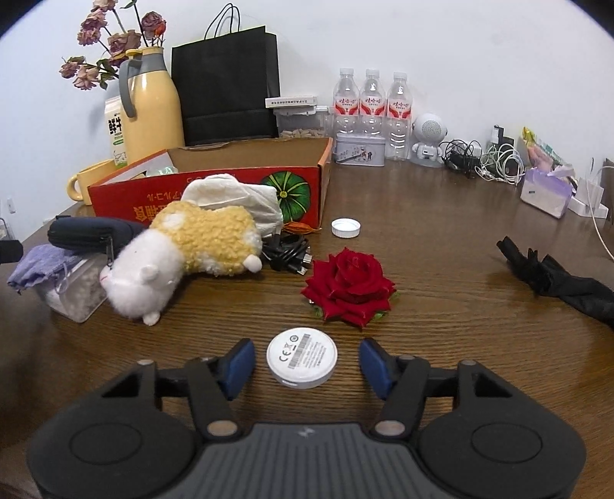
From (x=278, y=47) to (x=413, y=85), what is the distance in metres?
0.34

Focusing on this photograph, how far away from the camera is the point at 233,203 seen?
0.23 metres

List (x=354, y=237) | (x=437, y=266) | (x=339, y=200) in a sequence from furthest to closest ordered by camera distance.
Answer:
1. (x=339, y=200)
2. (x=354, y=237)
3. (x=437, y=266)

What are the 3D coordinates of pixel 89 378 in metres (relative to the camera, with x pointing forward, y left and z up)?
(0.141, 0.146, -0.068)

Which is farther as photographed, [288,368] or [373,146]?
[373,146]

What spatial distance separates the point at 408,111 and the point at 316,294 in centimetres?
57.2

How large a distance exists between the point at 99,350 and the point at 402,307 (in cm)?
22.7

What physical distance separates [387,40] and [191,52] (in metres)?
0.46

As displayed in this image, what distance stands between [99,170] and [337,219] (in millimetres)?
492

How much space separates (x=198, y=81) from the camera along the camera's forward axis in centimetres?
51.0

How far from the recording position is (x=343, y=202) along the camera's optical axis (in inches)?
14.86

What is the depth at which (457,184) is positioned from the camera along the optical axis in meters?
0.48

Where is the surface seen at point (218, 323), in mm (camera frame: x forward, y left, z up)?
(191, 62, -32)

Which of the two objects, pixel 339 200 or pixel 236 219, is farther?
pixel 339 200

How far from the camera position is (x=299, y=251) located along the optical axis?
0.23m

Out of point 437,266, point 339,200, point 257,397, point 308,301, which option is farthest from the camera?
point 339,200

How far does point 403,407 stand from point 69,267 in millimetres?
242

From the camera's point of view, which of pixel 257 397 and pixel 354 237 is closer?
pixel 257 397

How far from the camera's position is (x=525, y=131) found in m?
0.51

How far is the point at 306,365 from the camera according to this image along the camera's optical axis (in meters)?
0.15

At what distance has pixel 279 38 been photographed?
0.52 m

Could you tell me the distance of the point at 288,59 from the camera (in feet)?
1.81

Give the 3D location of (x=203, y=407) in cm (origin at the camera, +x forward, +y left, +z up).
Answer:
(6.3, 2.6, -3.3)
